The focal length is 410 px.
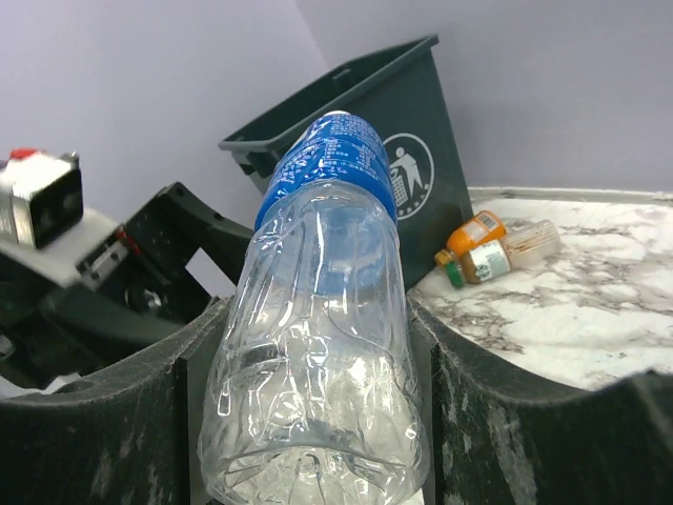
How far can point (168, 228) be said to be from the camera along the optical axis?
29.5cm

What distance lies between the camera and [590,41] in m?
0.574

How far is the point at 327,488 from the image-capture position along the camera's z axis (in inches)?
3.28

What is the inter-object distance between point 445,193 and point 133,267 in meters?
0.533

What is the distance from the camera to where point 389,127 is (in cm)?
58.9

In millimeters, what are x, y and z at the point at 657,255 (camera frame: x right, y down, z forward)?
(420, -1, 538)

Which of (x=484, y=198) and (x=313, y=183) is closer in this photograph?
(x=313, y=183)

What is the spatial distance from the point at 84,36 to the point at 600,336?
892 mm

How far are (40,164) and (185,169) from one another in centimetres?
61.4

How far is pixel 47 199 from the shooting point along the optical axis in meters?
0.221

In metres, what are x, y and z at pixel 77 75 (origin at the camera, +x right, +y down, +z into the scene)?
(-0.440, -0.302, 0.682)

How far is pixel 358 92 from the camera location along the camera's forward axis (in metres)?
0.541

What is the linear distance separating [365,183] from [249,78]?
799mm

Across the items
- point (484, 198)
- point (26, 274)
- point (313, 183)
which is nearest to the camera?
point (313, 183)

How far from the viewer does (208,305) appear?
313mm

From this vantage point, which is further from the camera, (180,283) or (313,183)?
(180,283)

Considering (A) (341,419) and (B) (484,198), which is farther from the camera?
(B) (484,198)

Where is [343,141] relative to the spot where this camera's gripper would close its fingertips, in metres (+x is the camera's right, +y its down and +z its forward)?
(0.007, -0.072, 0.042)

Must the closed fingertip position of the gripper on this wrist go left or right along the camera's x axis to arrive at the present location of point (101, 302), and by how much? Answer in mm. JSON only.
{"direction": "left", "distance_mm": 118}

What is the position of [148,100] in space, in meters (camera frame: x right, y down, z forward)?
(-0.351, -0.285, 0.752)

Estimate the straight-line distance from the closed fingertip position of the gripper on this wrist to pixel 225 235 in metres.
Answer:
0.172

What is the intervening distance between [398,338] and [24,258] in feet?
0.775

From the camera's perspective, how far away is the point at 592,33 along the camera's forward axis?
0.565m

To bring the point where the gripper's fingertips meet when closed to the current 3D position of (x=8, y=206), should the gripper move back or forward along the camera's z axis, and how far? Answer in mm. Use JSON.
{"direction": "forward", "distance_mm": 64}

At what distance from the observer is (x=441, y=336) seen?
0.354ft

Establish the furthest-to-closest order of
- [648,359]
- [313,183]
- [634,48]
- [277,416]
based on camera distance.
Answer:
1. [634,48]
2. [648,359]
3. [313,183]
4. [277,416]

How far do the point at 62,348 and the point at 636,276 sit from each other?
628mm
